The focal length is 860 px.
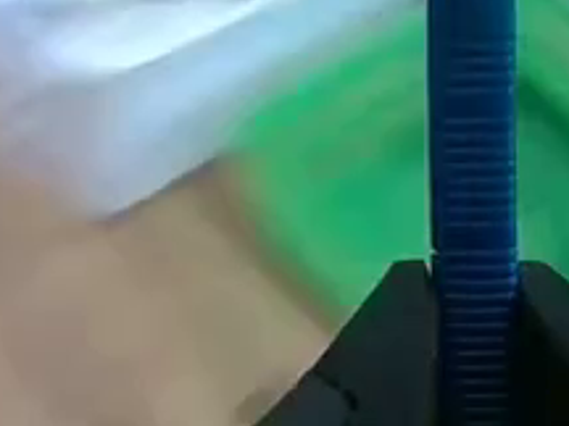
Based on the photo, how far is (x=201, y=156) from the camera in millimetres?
303

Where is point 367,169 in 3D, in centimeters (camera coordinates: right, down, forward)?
(3.2, -1.7, 32.2)

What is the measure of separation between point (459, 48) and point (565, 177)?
0.260m

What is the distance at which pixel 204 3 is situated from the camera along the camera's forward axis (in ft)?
0.959

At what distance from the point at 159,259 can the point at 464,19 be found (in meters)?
0.214

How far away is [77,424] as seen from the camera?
0.847ft

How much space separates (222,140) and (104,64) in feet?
0.290

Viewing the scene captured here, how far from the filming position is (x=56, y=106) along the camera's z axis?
239 mm

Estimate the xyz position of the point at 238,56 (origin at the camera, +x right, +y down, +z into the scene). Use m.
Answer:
(-0.013, -0.047, 0.256)

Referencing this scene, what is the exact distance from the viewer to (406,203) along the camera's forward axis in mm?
316

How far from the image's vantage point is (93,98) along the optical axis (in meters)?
0.231

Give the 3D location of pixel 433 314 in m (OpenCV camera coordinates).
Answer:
(0.016, 0.010, 0.088)

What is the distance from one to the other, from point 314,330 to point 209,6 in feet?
0.376

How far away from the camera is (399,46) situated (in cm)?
29.0

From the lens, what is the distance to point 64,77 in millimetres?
222

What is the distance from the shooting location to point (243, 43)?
0.826 feet
